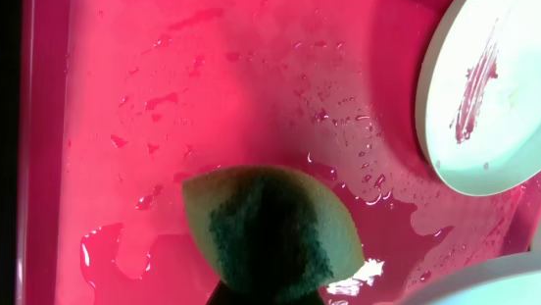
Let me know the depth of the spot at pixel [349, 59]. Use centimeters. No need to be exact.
Around 20 cm
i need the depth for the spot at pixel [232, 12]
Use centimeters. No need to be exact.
Around 16 cm
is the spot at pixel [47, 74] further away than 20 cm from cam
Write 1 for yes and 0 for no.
0
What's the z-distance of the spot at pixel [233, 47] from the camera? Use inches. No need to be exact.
Around 7 in
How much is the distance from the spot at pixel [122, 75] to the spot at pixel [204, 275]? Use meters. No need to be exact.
Around 0.13 m
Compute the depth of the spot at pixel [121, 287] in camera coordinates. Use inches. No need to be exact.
Around 7 in
